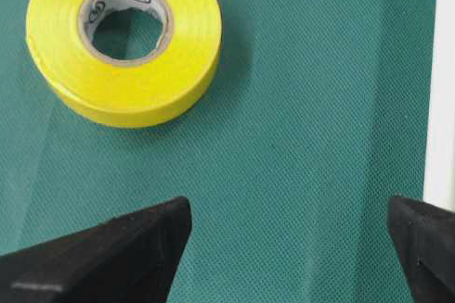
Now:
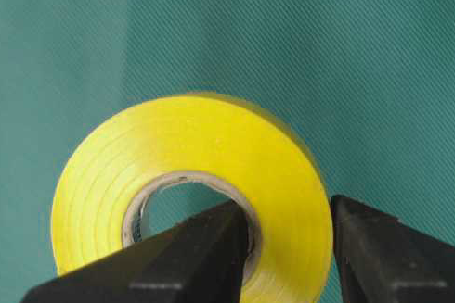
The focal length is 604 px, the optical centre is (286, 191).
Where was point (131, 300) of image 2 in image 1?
on the gripper
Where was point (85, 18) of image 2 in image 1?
out of view
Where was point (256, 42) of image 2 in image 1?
out of view
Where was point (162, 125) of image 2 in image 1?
out of view
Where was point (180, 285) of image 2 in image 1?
on the gripper
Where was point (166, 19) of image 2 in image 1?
out of view
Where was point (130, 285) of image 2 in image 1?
on the gripper
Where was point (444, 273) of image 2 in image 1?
on the gripper
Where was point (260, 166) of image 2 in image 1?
out of view
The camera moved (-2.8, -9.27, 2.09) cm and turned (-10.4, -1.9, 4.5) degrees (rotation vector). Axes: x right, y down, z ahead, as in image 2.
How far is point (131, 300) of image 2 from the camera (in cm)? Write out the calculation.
Match in image 1: it moves with the camera, so can't triangulate
Depth by eye ≈ 8.4 cm
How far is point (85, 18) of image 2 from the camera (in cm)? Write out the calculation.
Match in image 1: out of view, so can't triangulate
Depth by eye ≈ 21.7 cm
